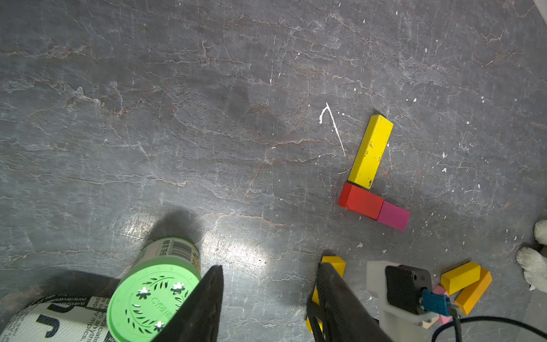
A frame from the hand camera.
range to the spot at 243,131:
8 inches
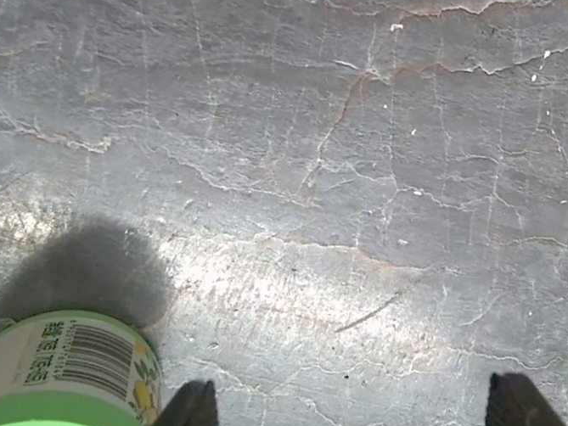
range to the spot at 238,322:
8 inches
